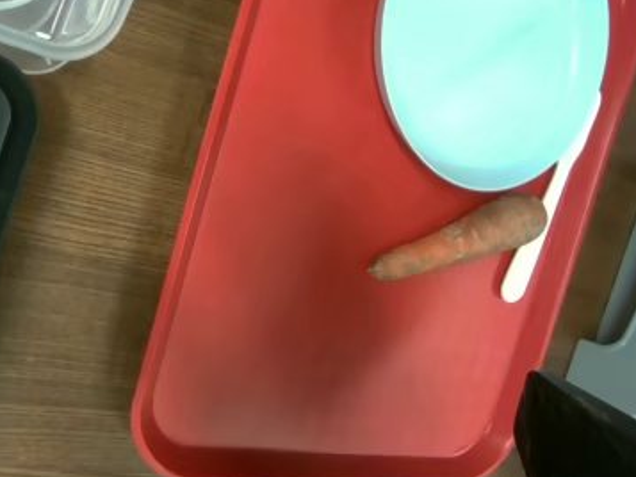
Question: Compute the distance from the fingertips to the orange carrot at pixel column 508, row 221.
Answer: About 311 millimeters.

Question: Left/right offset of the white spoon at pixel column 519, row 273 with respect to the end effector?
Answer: 194 millimeters to the right to line up with the white spoon at pixel column 519, row 273.

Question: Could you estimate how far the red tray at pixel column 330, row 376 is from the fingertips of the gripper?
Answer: About 283 millimeters from the red tray at pixel column 330, row 376.

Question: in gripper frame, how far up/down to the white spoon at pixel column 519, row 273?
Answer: The gripper's vertical error to the white spoon at pixel column 519, row 273, expressed in its own frame, is 152 millimeters down.

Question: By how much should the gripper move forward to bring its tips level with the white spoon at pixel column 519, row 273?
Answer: Roughly 268 millimeters.

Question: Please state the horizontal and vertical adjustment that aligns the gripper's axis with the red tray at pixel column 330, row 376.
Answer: The sideways and vertical offset from the gripper's axis to the red tray at pixel column 330, row 376 is 56 millimeters to the right and 187 millimeters down.

